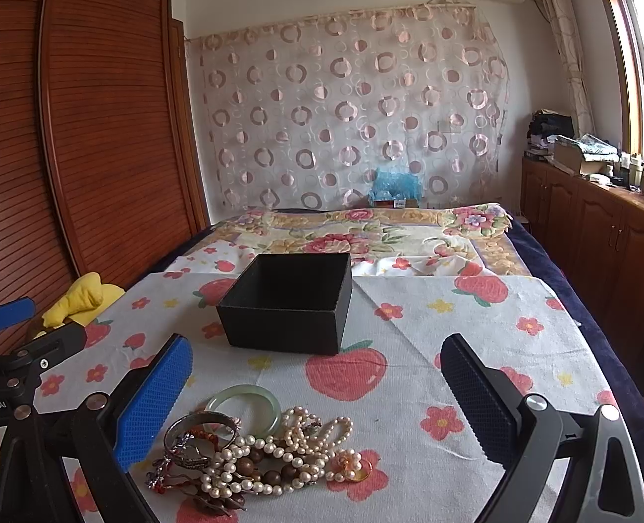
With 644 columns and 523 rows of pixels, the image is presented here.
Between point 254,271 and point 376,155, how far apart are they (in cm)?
188.5

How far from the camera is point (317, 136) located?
6.706ft

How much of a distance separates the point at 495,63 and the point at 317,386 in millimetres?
2291

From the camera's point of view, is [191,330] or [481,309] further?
[191,330]

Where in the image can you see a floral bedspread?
(368, 231)

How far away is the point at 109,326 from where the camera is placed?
1.233ft

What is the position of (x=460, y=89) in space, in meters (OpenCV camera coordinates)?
(0.949, -1.160, 1.681)

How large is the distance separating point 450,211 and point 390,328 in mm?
1219

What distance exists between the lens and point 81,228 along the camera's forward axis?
30.30 inches

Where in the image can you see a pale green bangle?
(244, 407)

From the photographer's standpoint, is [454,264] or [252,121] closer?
[454,264]

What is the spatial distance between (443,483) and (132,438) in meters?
0.20

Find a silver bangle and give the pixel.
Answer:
(199, 429)

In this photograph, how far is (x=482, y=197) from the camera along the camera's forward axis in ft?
6.45

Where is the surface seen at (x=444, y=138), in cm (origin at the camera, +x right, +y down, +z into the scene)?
(85.0, -84.2, 187.5)

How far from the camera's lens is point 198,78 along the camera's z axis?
6.411ft

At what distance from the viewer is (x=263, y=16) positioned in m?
1.71

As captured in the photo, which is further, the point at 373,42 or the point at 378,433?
the point at 373,42

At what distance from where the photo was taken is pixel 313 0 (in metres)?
1.60

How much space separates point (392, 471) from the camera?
18.2 cm
